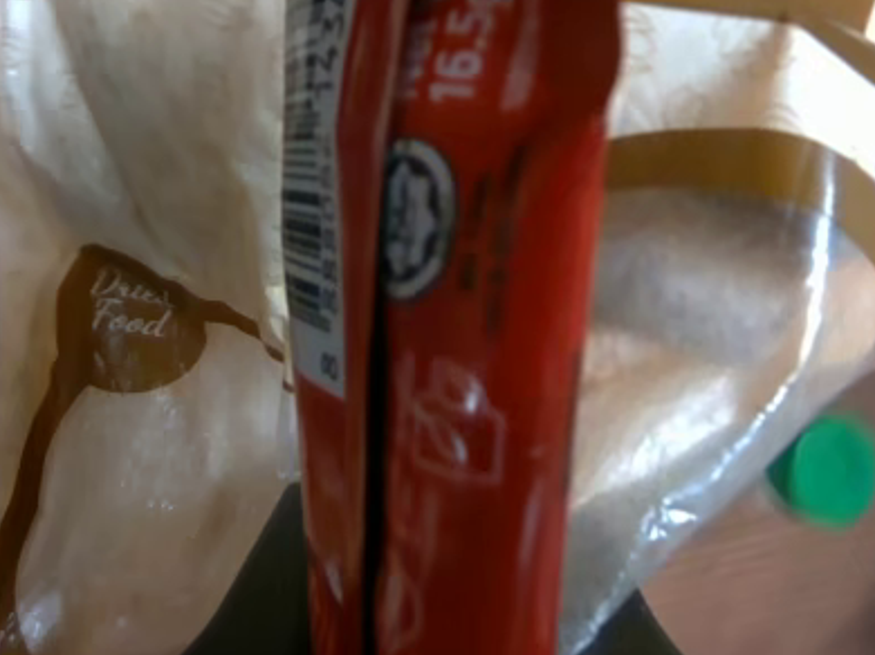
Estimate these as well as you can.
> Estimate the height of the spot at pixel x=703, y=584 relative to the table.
0.0 centimetres
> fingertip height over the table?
33.9 centimetres
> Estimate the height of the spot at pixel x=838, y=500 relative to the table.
8.3 centimetres
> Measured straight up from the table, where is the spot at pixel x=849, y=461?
8.2 centimetres
